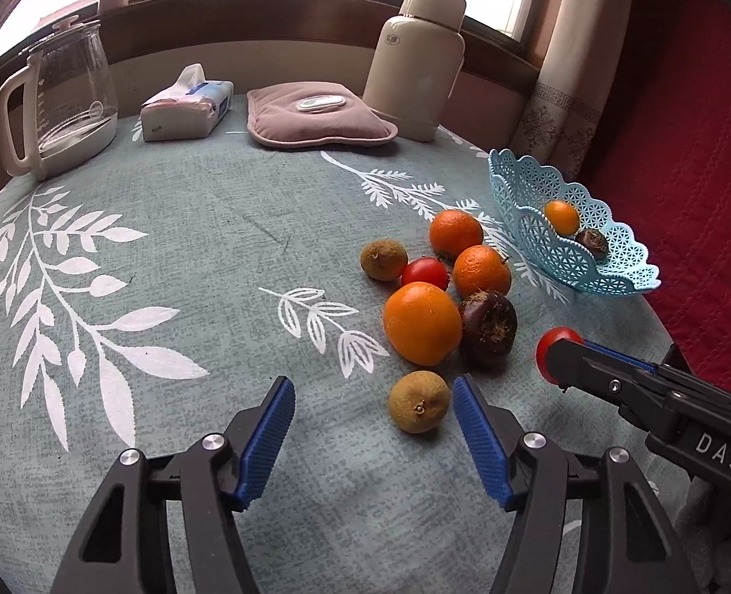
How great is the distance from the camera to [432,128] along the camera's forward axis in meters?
0.407

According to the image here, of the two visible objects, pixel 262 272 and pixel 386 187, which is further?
pixel 386 187

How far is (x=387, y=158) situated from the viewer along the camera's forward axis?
32.0cm

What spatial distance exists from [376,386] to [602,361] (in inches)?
4.13

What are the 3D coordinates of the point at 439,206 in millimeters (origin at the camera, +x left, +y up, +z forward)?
(-68, 84, 270)

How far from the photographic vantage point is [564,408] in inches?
5.83

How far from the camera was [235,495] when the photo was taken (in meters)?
0.058

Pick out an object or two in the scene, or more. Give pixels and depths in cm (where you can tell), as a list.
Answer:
- small tomato (425, 273): 17.5 cm
- dark fruit (487, 328): 15.4 cm
- glass kettle (56, 100)
- cream thermos (414, 65): 32.3 cm
- tissue pack (186, 103): 25.4 cm
- red sofa (687, 145)

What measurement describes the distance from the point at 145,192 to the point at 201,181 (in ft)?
0.172

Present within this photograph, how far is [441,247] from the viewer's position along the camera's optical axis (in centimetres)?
21.2

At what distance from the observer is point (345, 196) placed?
0.248m

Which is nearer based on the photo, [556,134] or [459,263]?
[459,263]

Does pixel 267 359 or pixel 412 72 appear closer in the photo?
pixel 267 359

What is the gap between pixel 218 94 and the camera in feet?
0.964

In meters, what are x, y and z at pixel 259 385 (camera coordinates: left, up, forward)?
(0.049, -0.040, 0.131)

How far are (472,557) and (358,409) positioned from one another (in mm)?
87

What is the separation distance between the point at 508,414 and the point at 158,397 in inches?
5.65

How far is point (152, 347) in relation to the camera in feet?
0.418
